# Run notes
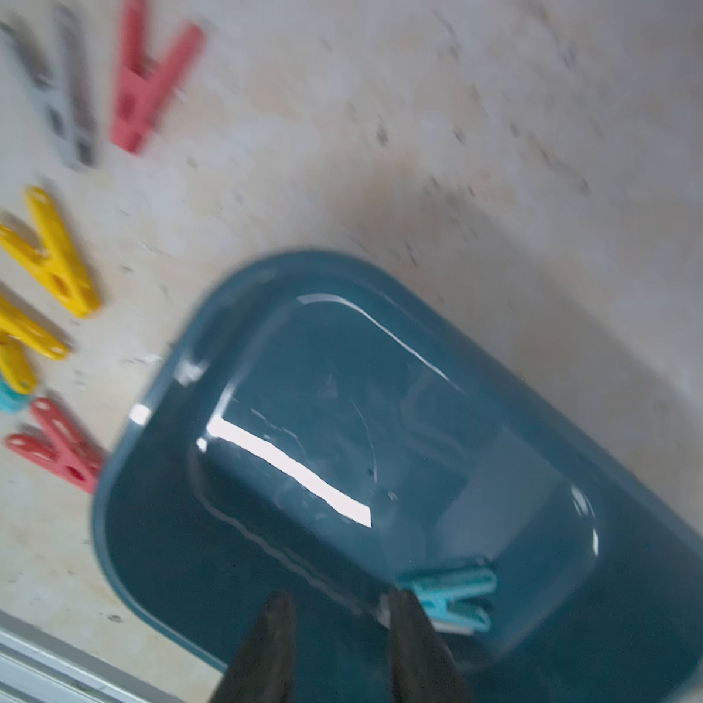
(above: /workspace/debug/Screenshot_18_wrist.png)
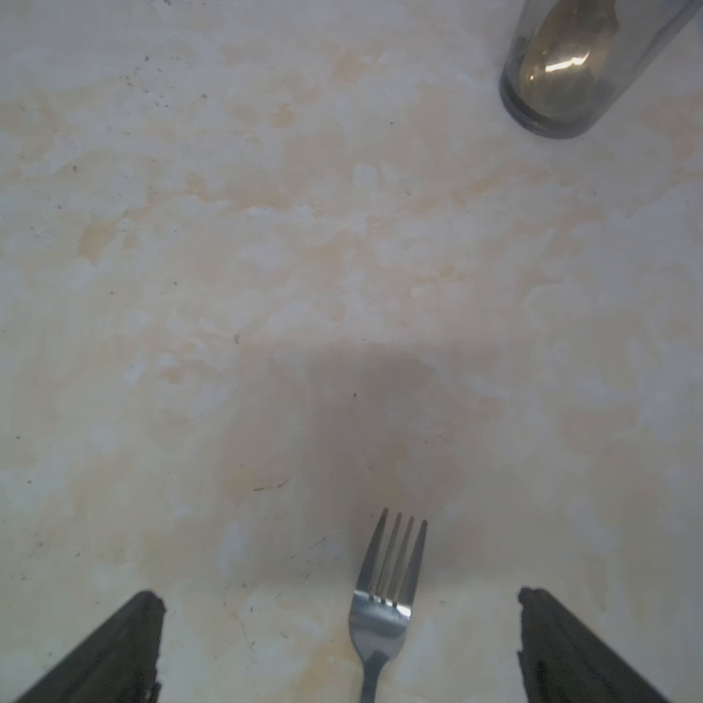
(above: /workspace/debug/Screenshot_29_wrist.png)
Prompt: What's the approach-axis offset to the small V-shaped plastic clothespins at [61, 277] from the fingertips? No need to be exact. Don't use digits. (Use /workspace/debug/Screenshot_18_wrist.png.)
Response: Twelve centimetres.

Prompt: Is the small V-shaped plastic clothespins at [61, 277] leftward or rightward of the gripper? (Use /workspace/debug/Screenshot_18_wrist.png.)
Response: Left.

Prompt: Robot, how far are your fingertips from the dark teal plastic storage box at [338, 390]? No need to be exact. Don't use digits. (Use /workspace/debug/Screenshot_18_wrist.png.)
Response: Twelve centimetres.

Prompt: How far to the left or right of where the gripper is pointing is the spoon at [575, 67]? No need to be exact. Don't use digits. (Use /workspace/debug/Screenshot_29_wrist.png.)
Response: Eleven centimetres right.

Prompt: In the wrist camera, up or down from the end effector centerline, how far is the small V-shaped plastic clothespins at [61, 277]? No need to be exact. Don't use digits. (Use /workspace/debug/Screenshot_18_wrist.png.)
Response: Four centimetres up.

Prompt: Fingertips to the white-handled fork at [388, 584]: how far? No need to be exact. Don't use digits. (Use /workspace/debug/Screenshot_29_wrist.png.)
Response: Seven centimetres.

